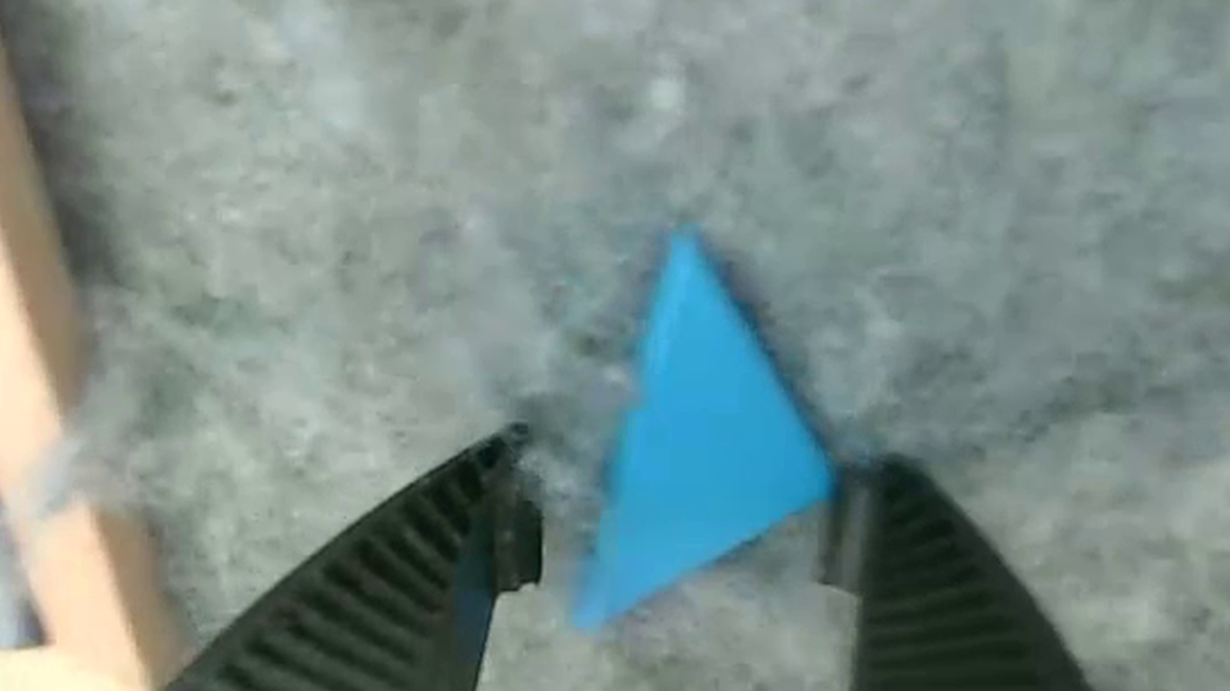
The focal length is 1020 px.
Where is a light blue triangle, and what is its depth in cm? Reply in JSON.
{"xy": [696, 429], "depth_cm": 11.2}
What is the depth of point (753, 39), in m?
0.098
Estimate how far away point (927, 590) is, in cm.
9.9
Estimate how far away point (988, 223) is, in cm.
10.5
